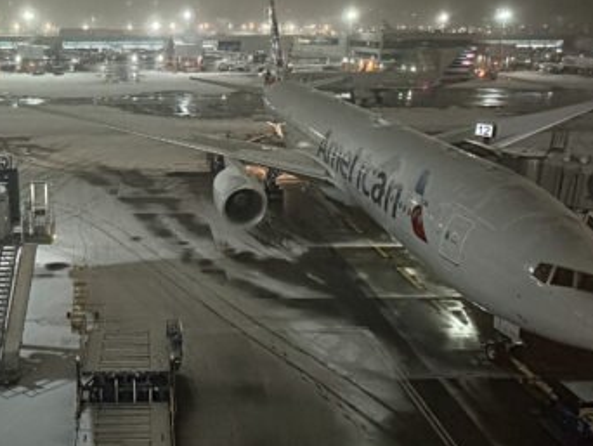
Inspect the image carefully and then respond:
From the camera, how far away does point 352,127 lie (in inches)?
940

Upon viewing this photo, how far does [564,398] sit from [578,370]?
8.94 feet

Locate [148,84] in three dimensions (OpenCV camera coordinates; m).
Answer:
(-19.23, -18.09, 75.95)

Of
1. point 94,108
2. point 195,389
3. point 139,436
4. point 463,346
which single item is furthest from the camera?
point 94,108

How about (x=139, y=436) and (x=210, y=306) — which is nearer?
(x=139, y=436)

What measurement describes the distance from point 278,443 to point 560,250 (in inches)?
271

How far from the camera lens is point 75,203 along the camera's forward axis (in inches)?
1051

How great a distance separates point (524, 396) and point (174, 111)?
1718 inches

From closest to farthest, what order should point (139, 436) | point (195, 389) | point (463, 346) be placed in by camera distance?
point (139, 436) → point (195, 389) → point (463, 346)

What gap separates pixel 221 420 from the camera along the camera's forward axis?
1321 cm

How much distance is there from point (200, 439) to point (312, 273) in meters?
9.41

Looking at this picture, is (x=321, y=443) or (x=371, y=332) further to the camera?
(x=371, y=332)

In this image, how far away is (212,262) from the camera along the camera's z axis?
2136 cm

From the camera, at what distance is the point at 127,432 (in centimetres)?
1186

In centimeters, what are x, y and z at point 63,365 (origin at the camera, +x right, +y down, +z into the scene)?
(-574, 354, 1433)

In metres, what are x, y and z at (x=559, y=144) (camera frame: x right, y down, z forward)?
(15.15, -4.89, 41.33)

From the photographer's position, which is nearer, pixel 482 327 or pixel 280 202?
pixel 482 327

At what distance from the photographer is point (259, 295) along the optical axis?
63.2ft

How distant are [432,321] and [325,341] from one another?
11.4ft

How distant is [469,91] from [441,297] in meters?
62.1

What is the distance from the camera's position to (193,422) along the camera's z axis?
13032 mm

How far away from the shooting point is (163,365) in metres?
13.1
